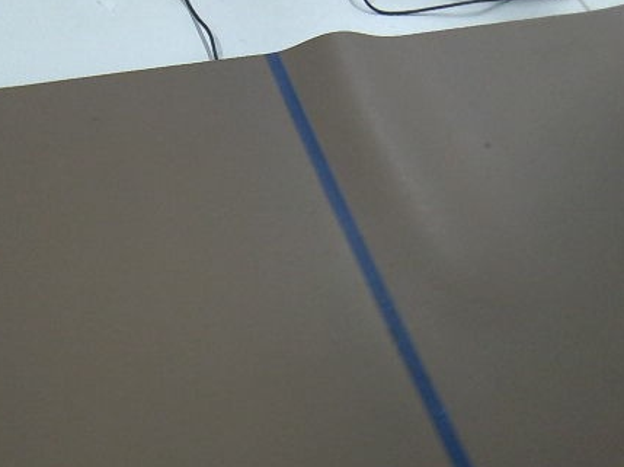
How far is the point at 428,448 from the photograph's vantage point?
351 millimetres

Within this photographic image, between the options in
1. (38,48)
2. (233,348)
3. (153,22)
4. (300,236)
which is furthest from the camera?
(153,22)

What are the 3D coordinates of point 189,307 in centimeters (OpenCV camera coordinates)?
(-6.9, 4.2, 37.6)

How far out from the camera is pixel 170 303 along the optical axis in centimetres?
37.6

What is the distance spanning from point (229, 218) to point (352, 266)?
3.19 inches

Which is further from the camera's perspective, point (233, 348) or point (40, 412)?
point (233, 348)

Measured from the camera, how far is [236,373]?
14.11 inches

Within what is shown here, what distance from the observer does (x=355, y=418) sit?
1.162 ft

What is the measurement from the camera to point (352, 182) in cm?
44.5

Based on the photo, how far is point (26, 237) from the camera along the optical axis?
386 millimetres

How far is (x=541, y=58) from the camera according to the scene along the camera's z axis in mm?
540

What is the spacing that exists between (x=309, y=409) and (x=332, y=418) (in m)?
0.013

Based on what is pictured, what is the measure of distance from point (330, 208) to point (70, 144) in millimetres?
172

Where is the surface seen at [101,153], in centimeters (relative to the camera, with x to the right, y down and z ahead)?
(-13.5, -5.1, 42.9)

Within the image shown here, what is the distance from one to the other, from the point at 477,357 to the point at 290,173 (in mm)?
162

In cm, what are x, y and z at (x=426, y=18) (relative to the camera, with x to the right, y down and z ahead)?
(11.6, -22.0, 71.9)

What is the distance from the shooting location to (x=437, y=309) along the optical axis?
0.400 metres

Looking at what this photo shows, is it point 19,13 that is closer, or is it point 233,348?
point 233,348

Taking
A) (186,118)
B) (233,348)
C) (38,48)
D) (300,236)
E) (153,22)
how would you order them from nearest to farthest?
(233,348) < (300,236) < (186,118) < (38,48) < (153,22)

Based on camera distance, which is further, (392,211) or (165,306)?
(392,211)

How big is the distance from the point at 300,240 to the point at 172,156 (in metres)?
0.102

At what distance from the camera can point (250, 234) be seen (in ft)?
1.345

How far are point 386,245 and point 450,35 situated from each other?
0.208 meters
